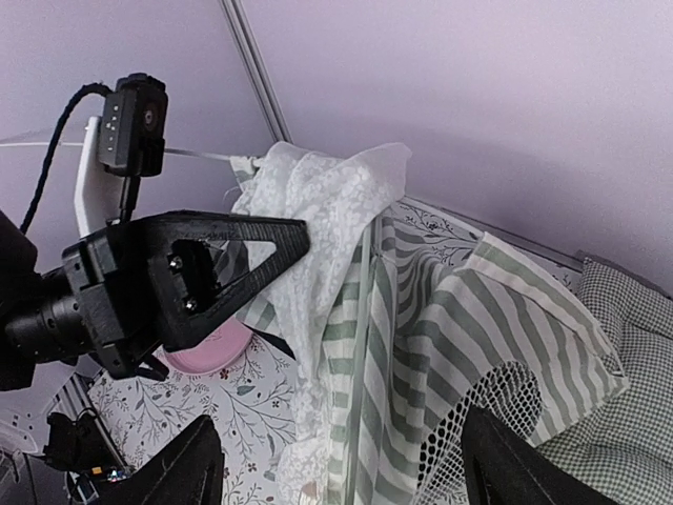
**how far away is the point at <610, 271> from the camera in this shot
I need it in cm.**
43.0

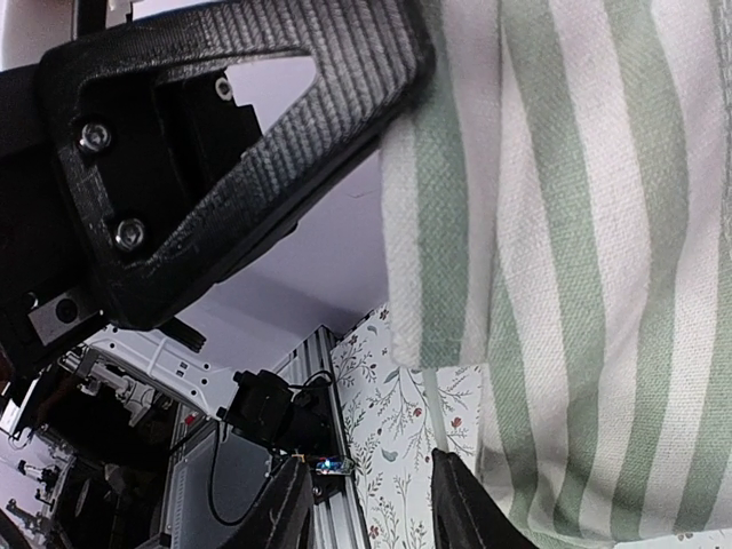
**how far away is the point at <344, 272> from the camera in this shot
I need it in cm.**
64.4

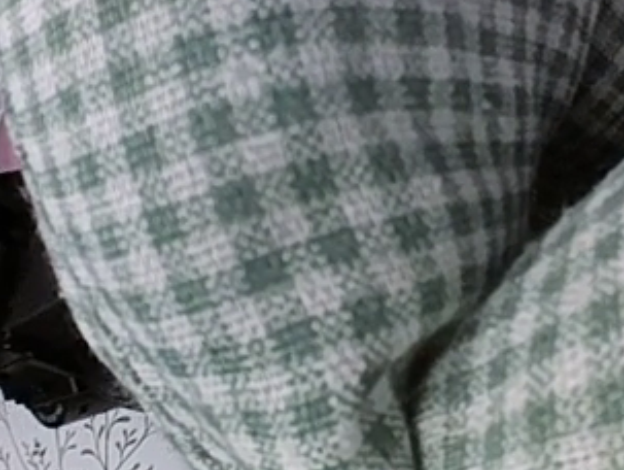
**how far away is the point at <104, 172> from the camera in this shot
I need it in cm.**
7.4

